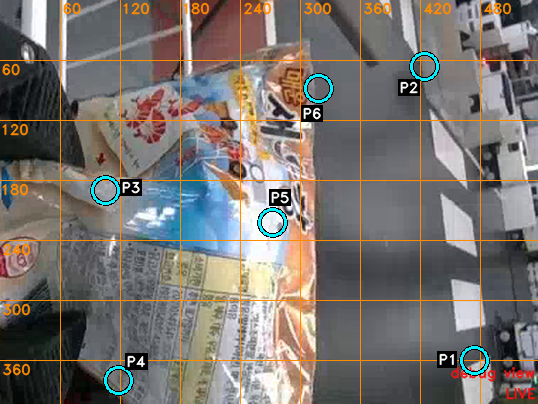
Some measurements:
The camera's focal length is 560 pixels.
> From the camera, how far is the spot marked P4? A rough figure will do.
Approximately 168 mm.
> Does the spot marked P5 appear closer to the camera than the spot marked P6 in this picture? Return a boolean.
True
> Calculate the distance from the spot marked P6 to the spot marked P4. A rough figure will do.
Approximately 3189 mm.
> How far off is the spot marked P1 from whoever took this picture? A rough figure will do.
Approximately 5450 mm.
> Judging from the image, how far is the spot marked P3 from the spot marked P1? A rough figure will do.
Approximately 5914 mm.
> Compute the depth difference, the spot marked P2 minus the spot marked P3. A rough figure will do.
Approximately 5403 mm.
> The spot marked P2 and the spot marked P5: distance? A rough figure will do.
Approximately 5759 mm.
